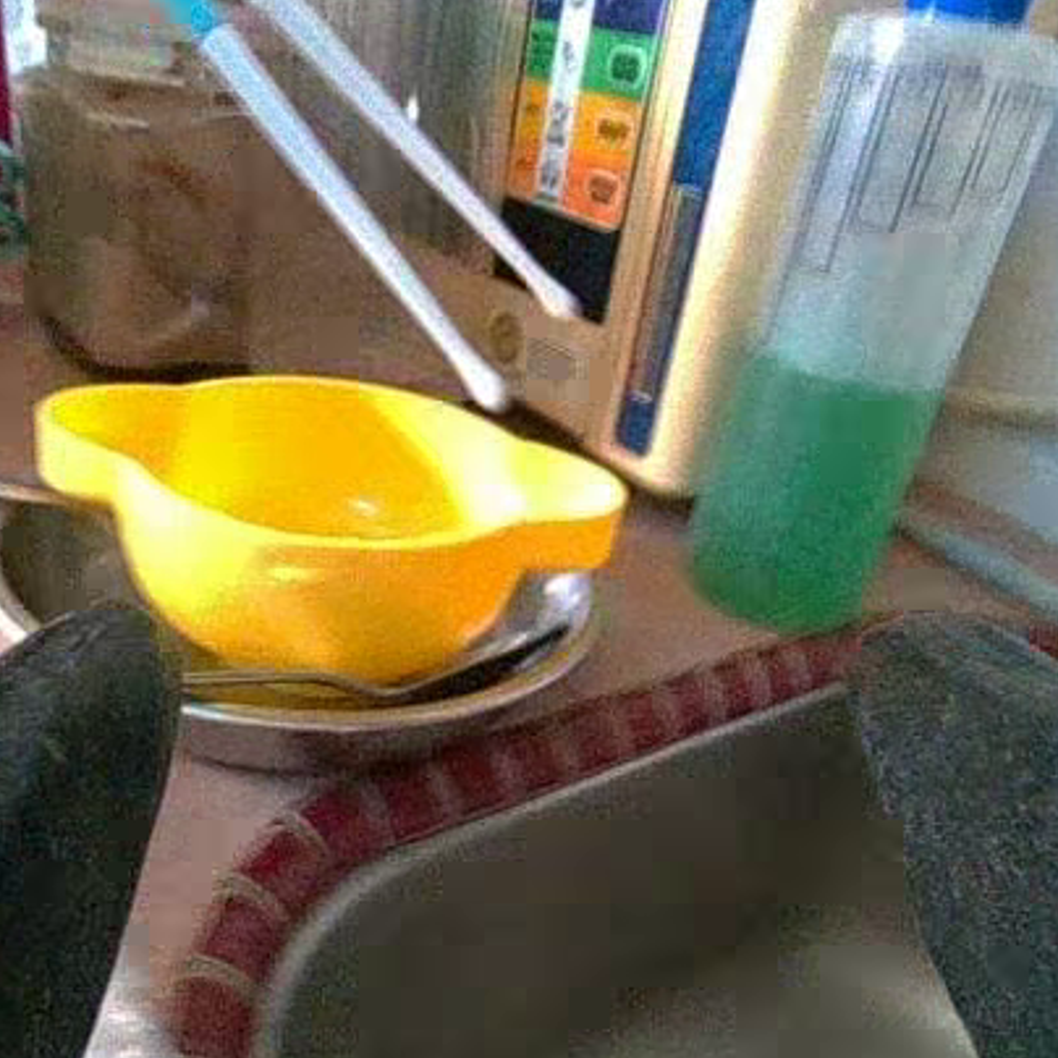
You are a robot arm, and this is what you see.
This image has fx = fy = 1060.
Q1. Could you tell me the width of the yellow cup? Give it in centimeters.
A1. About 12.6 centimetres.

